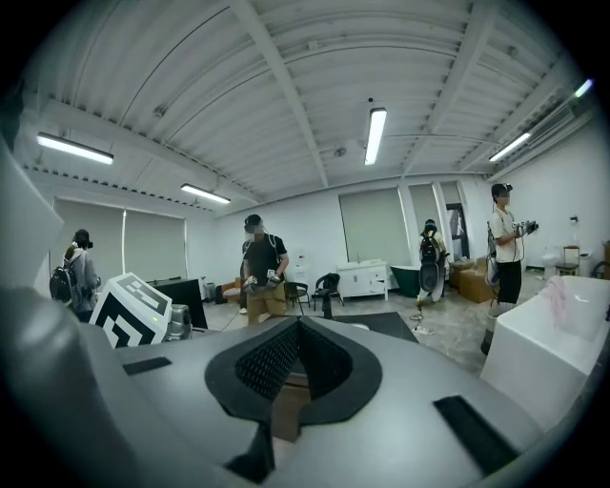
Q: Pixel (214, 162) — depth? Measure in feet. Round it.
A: 7
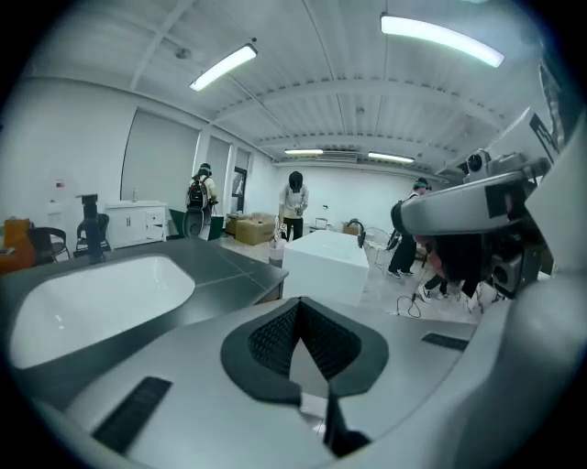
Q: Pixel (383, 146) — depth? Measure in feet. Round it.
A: 9
